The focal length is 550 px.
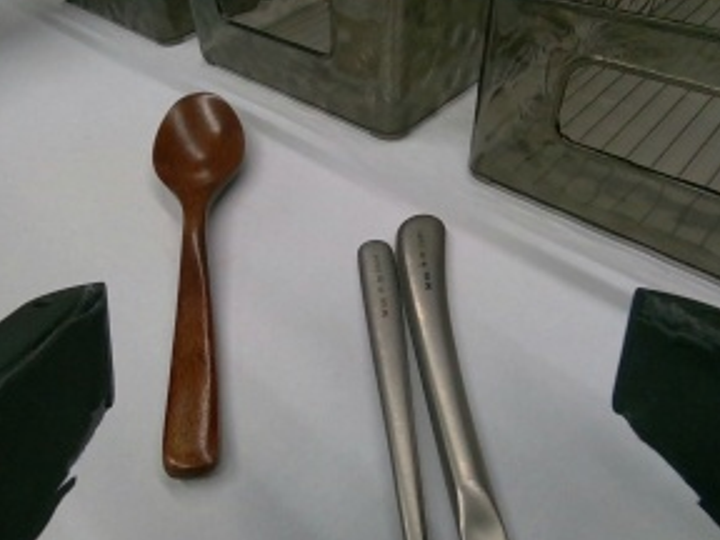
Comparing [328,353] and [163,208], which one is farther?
[163,208]

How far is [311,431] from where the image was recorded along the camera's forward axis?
15.6 centimetres

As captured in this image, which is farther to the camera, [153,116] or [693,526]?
[153,116]

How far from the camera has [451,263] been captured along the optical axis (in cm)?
19.9

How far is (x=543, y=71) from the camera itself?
186 mm

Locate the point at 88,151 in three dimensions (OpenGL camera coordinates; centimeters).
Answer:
(-13.5, 5.9, -25.8)

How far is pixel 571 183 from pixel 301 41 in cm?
16.1

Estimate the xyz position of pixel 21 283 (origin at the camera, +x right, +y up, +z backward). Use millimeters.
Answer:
(-131, -5, -198)

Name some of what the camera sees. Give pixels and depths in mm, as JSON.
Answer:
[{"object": "wooden spoon", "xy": [193, 273], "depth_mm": 187}]

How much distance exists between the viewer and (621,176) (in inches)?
7.49

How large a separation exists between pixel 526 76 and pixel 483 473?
0.13 meters

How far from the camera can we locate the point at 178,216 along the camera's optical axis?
0.728 ft

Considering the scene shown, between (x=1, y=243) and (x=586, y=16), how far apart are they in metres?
0.23

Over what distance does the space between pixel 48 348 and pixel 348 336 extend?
120 millimetres

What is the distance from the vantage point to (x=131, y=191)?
0.23m

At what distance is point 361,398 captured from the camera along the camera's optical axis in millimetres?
163

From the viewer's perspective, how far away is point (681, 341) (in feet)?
0.25
